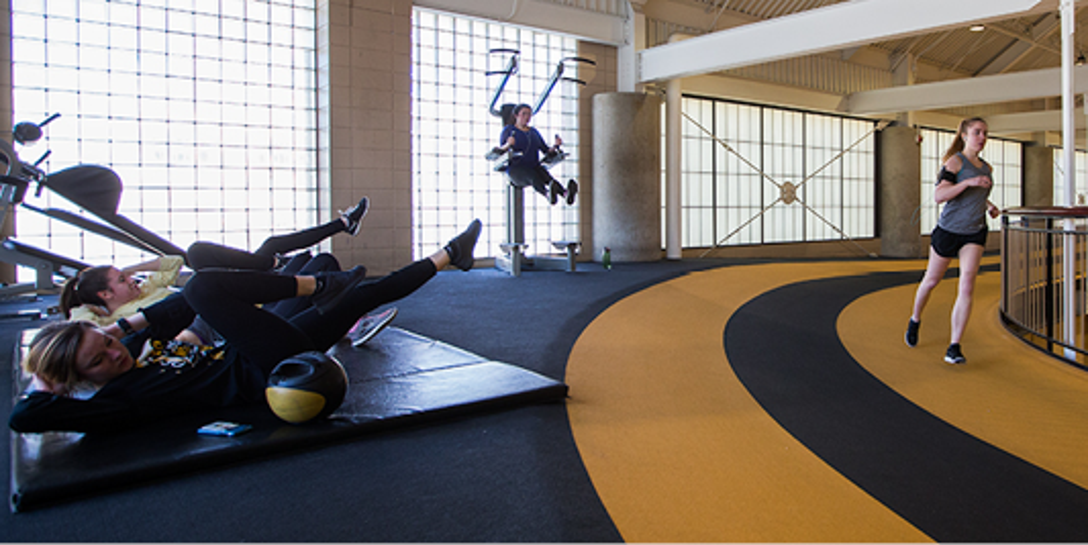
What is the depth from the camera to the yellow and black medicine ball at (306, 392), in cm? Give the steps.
Edges: (265, 388), (347, 388)
Real size parallel to the image plane ≈ 30.9 cm
Size in the image = 347 - 265 = 82 px
Focal length ≈ 660 px
Distance = focal length * real size / size in the image = 660 * 30.9 / 82 = 248.7 cm
